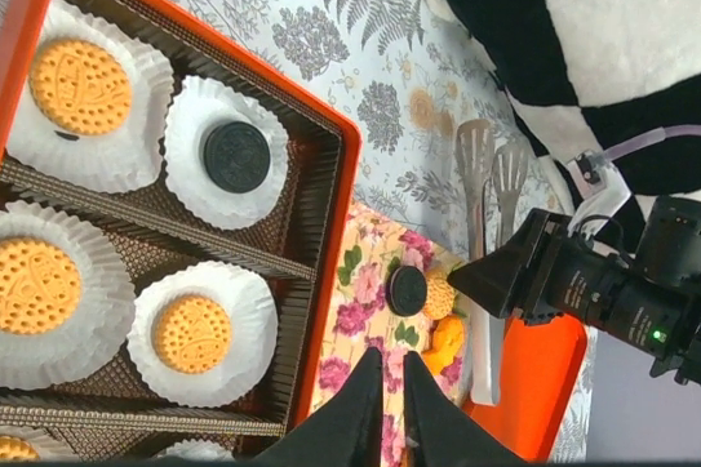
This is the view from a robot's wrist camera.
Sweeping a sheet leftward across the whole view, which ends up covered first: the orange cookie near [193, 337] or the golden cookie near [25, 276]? The orange cookie.
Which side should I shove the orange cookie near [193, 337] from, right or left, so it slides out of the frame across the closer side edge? Right.
